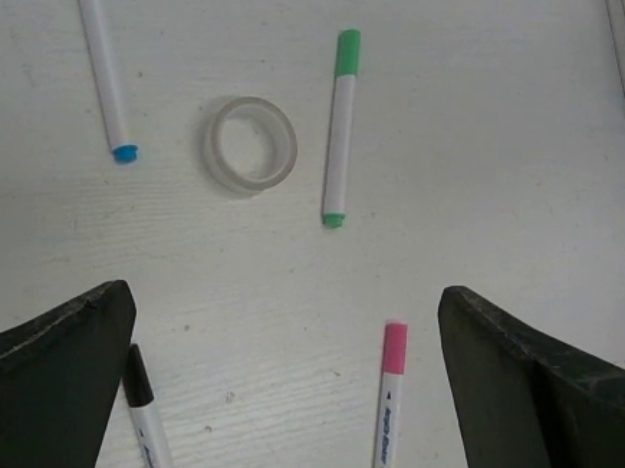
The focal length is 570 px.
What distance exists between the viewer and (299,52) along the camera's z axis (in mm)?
340

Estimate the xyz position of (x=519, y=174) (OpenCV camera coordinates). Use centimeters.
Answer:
(14.8, -4.3, 40.5)

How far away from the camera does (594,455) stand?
0.071m

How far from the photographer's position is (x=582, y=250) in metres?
0.426

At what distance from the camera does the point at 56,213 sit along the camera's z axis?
0.278 meters

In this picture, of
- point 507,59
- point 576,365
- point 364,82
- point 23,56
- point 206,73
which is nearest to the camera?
point 576,365

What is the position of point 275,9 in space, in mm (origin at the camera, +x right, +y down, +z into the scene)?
(-22, -134, 336)

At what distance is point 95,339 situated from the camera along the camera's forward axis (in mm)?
125

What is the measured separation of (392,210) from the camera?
359 mm

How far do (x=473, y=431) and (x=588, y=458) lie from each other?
0.167 ft

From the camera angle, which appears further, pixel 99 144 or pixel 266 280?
pixel 266 280

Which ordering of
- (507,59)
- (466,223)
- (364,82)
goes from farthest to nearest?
1. (507,59)
2. (466,223)
3. (364,82)

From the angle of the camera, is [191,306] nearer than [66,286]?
No

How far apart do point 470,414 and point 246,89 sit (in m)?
0.246

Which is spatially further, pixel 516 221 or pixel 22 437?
pixel 516 221

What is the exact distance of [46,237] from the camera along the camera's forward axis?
0.903 feet

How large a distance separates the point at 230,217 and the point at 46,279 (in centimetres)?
9.9

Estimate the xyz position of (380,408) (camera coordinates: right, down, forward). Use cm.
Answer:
(4.1, 10.6, 34.2)

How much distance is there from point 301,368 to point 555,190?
0.772 feet

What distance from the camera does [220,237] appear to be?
312mm

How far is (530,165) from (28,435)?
387 mm

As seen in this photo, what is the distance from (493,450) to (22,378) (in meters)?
0.087

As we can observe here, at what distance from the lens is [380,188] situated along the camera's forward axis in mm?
356
